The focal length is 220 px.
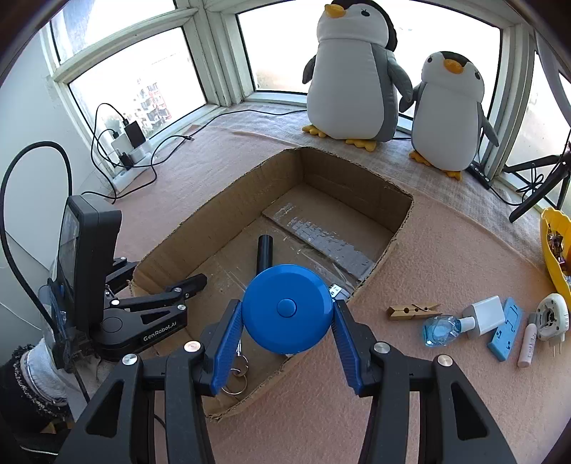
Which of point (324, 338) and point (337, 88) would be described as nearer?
point (324, 338)

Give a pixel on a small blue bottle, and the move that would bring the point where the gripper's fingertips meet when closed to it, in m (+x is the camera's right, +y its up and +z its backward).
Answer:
(441, 330), offset (0.142, -0.040, -0.028)

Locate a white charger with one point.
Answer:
(484, 316)

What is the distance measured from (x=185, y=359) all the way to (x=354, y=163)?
0.758 feet

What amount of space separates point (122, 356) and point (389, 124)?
0.451 meters

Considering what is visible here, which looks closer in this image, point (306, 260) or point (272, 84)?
point (306, 260)

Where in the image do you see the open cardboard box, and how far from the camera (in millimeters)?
[357,178], 231 millimeters

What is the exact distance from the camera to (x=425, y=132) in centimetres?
26.4

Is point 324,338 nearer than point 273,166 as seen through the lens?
Yes

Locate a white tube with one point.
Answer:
[528,344]

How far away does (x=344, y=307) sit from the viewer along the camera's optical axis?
0.345ft

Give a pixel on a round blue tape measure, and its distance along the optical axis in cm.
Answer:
(287, 309), 10.7 cm

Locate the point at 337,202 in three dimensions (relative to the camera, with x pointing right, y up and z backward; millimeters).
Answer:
(64, 58, -272)

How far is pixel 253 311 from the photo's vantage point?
0.108 m

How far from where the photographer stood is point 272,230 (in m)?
0.263

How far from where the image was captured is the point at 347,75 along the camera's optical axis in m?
0.263

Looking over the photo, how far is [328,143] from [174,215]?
0.294 metres

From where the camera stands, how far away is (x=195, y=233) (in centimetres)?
22.7

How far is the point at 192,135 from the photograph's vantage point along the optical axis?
0.485 meters

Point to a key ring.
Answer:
(236, 378)

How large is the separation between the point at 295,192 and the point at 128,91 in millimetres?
543

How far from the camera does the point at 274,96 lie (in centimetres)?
51.7

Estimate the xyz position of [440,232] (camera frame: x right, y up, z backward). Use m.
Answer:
(0.196, 0.020, -0.231)
